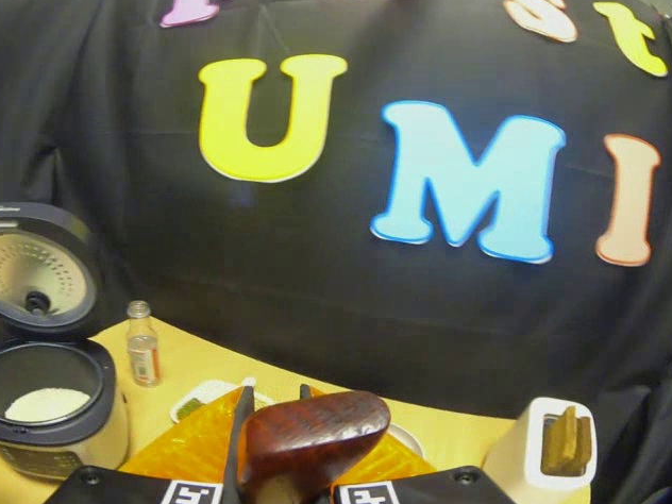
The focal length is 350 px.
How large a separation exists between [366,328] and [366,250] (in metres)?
0.176

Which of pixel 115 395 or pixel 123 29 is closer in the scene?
pixel 115 395

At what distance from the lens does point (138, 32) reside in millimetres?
706

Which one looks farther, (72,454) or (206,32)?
(206,32)

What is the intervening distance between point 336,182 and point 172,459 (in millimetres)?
610

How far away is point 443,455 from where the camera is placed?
1.505ft

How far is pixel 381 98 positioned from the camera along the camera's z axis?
1.953 feet

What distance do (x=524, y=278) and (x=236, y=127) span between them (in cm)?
68.2

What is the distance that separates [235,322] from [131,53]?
3.083 feet

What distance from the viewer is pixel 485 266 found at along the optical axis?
60.3cm

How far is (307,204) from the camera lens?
2.159ft

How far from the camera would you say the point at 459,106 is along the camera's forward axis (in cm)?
56.3

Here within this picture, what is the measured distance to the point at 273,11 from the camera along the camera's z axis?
1.996 ft

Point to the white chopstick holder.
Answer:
(536, 470)

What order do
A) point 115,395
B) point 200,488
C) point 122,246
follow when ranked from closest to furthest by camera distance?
point 200,488
point 115,395
point 122,246

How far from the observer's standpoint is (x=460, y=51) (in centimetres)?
54.4

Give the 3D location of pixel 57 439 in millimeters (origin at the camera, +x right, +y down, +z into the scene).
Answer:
(-283, 236, 216)

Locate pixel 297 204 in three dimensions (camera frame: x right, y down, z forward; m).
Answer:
(-0.075, -0.106, 0.663)

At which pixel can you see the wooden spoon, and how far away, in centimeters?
(305,449), 5.6 centimeters
